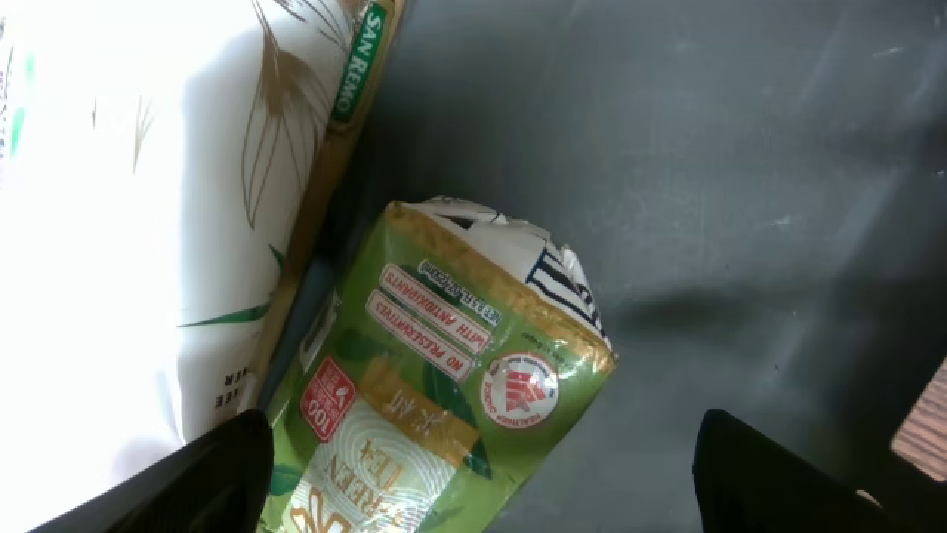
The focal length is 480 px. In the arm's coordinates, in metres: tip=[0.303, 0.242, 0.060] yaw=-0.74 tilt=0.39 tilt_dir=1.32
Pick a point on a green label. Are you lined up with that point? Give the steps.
Green label: pixel (360, 64)
Spot straight below the gripper: (470, 437)
Offset right in the image ≈ -0.030 m
Offset up in the image ≈ 0.078 m
Image right, in the arm's axes = (cos(yaw), sin(yaw)) = (cos(-0.74), sin(-0.74)) = (0.738, -0.674)
Image up, in the arm's axes = (-sin(yaw), cos(yaw)) = (0.674, 0.738)
Move = offset right × image right + offset up × image up = -0.030 × (0.738, -0.674) + 0.078 × (0.674, 0.738) = (0.030, 0.078) m
Goal = tip + move = (0.303, 0.242) + (0.030, 0.078) = (0.333, 0.320) m
Distance to move = √(0.030² + 0.078²) = 0.084 m
Lined up (within 0.02 m)? 0.084 ≥ 0.02, so no
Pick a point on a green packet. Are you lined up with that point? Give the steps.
Green packet: pixel (455, 363)
Spot straight below the gripper: (470, 437)
Offset right in the image ≈ -0.004 m
Offset up in the image ≈ 0.016 m
Image right, in the arm's axes = (cos(yaw), sin(yaw)) = (cos(-0.74), sin(-0.74)) = (0.738, -0.674)
Image up, in the arm's axes = (-sin(yaw), cos(yaw)) = (0.674, 0.738)
Move = offset right × image right + offset up × image up = -0.004 × (0.738, -0.674) + 0.016 × (0.674, 0.738) = (0.008, 0.015) m
Goal = tip + move = (0.303, 0.242) + (0.008, 0.015) = (0.311, 0.257) m
Distance to move = √(0.008² + 0.015²) = 0.017 m
Lined up (within 0.02 m)? 0.017 < 0.02, so yes
